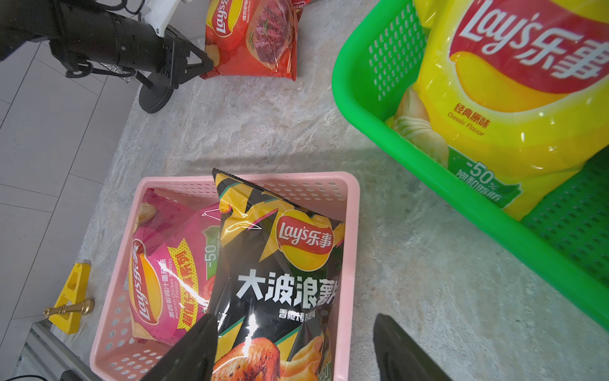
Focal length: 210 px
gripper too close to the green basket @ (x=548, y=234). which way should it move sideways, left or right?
left
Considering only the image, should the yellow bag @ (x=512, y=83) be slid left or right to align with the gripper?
left
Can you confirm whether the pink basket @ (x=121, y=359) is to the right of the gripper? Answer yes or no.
no
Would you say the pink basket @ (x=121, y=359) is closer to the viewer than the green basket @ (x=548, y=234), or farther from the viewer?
farther
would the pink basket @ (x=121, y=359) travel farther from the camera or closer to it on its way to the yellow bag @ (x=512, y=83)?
closer
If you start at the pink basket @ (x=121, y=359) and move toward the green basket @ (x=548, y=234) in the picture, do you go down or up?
up
